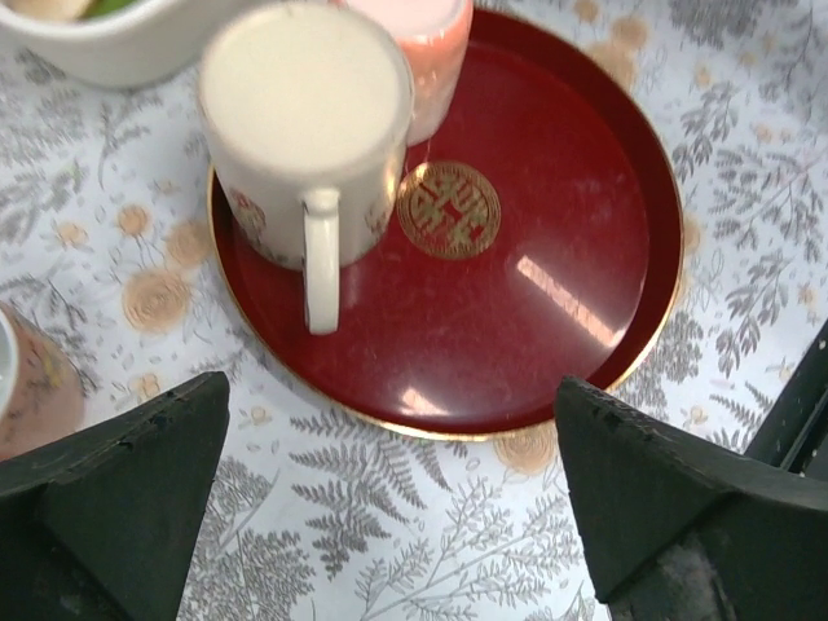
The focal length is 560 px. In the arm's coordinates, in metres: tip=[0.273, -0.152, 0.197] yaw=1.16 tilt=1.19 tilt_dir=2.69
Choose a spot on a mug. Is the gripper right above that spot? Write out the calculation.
Mug: pixel (303, 71)
Spot straight below the gripper: (359, 446)
Gap right in the image ≈ -0.034 m
Gap up in the image ≈ 0.159 m
Image right, in the arm's axes = (cos(yaw), sin(yaw)) = (cos(1.16), sin(1.16)) = (0.399, 0.917)
Image up, in the arm's axes = (-sin(yaw), cos(yaw)) = (-0.917, 0.399)
Move = gap right × image right + gap up × image up = -0.034 × (0.399, 0.917) + 0.159 × (-0.917, 0.399) = (-0.159, 0.032) m
Target = tip + move = (0.273, -0.152) + (-0.159, 0.032) = (0.114, -0.120) m
Distance to move = √((-0.159)² + 0.032²) = 0.162 m
Lined up (within 0.02 m)? 0.162 ≥ 0.02, so no
